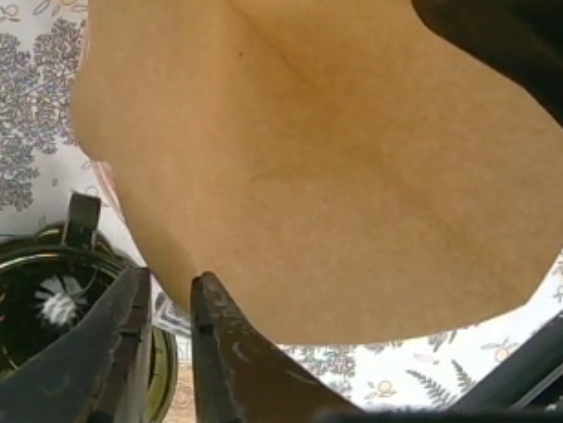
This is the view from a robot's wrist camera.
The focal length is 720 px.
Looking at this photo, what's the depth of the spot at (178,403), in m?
~0.396 meters

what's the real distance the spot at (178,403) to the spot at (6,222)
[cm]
~13.8 centimeters

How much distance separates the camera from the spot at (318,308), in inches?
~6.4 inches

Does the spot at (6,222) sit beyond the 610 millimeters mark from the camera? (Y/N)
N

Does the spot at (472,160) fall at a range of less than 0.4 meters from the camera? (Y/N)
Y

